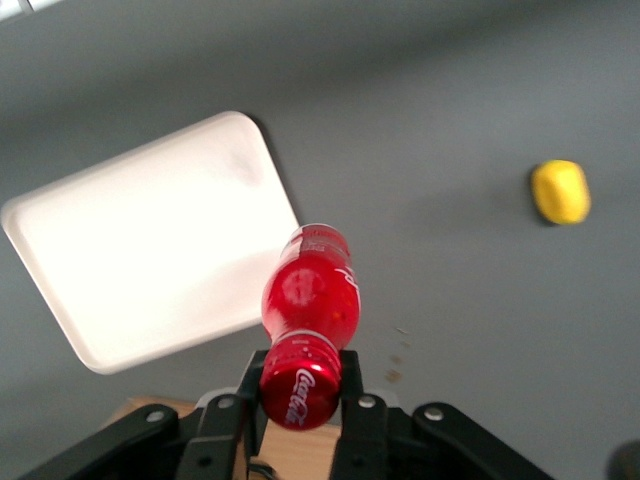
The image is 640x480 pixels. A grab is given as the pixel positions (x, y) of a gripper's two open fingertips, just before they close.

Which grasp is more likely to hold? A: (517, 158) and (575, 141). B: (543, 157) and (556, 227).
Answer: B

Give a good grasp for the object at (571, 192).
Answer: [[552, 226], [559, 155]]

